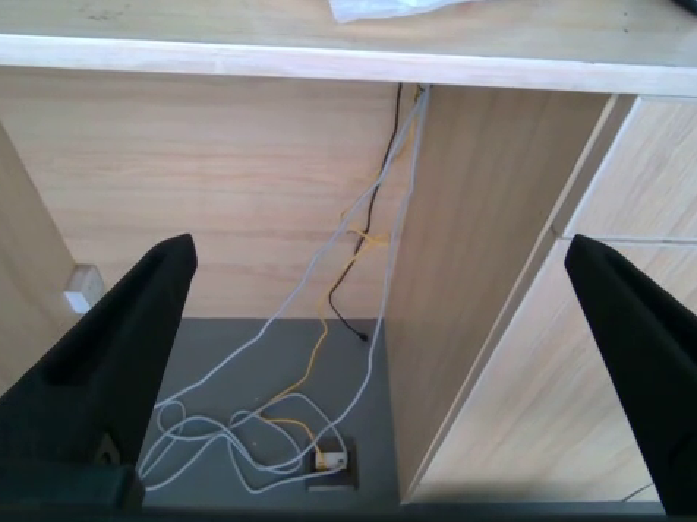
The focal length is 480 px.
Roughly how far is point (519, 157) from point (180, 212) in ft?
2.444

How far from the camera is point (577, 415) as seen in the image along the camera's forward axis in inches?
25.31

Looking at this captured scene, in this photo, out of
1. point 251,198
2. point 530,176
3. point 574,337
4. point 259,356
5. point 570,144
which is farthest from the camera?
point 259,356

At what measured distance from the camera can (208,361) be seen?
3.938 feet

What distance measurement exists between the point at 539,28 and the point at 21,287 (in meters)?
0.961

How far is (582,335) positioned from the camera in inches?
19.46

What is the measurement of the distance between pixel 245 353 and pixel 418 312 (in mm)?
522

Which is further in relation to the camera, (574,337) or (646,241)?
(574,337)

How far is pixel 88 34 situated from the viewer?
24.8 centimetres

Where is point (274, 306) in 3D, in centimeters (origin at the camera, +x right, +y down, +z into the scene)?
(-18.4, 11.7, 124.9)

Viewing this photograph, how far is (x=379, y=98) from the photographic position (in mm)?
835

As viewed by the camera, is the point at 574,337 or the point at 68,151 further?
the point at 68,151

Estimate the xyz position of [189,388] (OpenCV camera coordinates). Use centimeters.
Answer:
(-37.1, 30.2, 115.5)

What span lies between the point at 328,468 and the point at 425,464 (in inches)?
12.48

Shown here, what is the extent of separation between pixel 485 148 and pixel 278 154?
17.99 inches

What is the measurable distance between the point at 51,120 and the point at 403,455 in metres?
0.905

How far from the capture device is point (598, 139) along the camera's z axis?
33.3 cm

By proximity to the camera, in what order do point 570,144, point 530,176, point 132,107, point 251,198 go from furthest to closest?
point 251,198 > point 132,107 > point 530,176 > point 570,144

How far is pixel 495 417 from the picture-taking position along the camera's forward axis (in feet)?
2.108

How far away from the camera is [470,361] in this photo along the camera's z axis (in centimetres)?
59.2

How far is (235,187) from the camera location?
97.3cm

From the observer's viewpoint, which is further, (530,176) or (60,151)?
(60,151)

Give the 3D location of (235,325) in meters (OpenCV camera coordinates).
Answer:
(-0.288, 0.168, 1.266)
